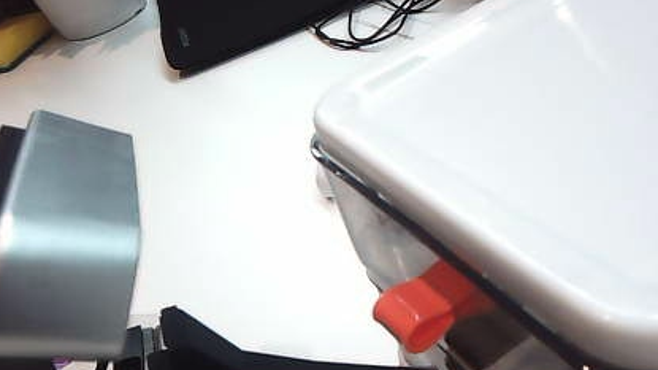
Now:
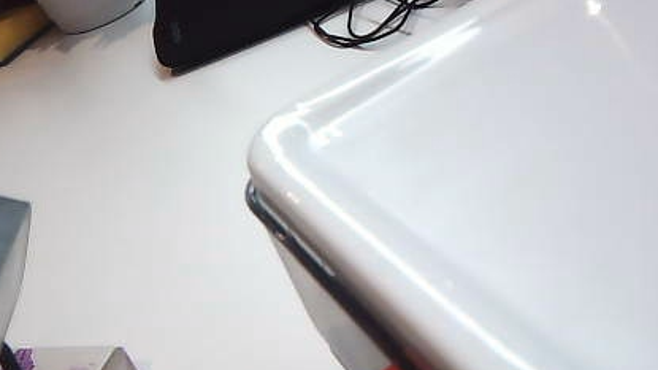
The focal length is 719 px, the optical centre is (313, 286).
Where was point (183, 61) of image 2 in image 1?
[192, 63]
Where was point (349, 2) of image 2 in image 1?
[348, 8]
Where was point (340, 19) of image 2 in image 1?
[340, 24]
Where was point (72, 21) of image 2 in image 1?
[73, 28]
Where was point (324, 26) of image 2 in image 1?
[325, 30]
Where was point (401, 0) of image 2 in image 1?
[397, 6]
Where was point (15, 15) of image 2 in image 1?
[17, 22]
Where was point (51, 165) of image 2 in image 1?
hidden
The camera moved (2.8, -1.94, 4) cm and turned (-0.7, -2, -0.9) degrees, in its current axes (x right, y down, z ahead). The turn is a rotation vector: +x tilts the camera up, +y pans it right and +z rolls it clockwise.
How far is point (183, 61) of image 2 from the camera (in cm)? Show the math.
In image 1: (192, 63)
Lens distortion: small
Without the rotation = (192, 63) rotated by (0.7, 2, 0.9) degrees = (221, 53)
Shift in x = 221 - 183 = 38 px
Pixels from centre = 221 - 313 = -92 px
Depth = (focal length · move right - pixels from centre · move ahead) / shift = (719 · 2.8 - (-92) · 4) / 38 = (2013.2 - (-368)) / 38 = 2381.2 / 38 = 62.7 cm
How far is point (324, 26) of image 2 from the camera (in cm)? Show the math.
In image 1: (325, 30)
Lens distortion: small
Without the rotation = (325, 30) rotated by (0.7, 2, 0.9) degrees = (354, 20)
Shift in x = 354 - 324 = 30 px
Pixels from centre = 354 - 313 = 41 px
Depth = (focal length · move right - pixels from centre · move ahead) / shift = (719 · 2.8 - 41 · 4) / 30 = (2013.2 - 164) / 30 = 1849.2 / 30 = 61.6 cm
